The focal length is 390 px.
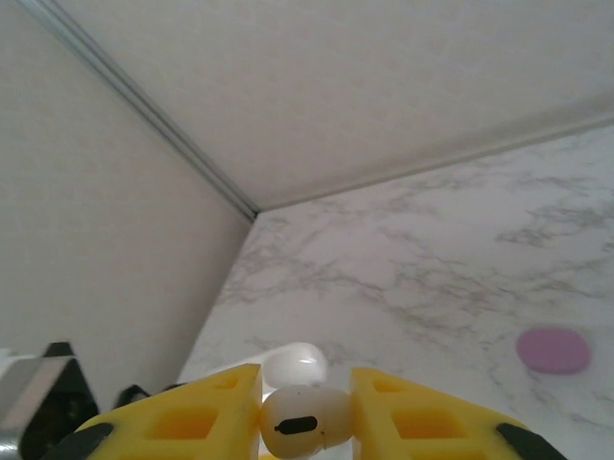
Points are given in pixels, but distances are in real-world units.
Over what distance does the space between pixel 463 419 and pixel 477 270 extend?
0.48m

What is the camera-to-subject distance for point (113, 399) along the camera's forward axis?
0.69m

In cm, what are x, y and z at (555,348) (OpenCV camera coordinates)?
(23.7, 11.3, 37.1)

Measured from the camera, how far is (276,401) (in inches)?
3.44

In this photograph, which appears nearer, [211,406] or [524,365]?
[211,406]

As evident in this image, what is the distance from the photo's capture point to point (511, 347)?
1.374 ft

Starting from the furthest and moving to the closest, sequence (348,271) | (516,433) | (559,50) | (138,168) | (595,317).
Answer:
1. (138,168)
2. (348,271)
3. (559,50)
4. (595,317)
5. (516,433)

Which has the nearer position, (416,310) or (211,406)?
(211,406)

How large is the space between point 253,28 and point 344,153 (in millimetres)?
273

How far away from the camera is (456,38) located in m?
0.52

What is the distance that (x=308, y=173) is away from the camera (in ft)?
2.75

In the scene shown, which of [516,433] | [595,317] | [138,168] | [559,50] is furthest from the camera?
[138,168]

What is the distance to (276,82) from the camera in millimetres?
673

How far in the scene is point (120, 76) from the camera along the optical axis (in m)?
0.77

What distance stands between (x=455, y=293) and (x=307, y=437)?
459mm

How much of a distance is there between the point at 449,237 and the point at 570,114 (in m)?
0.25

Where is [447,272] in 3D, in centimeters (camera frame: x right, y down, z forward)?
(18.9, 5.8, 52.8)

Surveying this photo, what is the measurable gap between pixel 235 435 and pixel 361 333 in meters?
0.51

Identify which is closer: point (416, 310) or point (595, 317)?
point (595, 317)

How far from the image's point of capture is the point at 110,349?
705mm

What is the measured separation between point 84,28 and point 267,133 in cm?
37.9

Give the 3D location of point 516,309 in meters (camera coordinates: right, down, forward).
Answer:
(0.237, 0.090, 0.442)

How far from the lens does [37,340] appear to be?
61.7cm
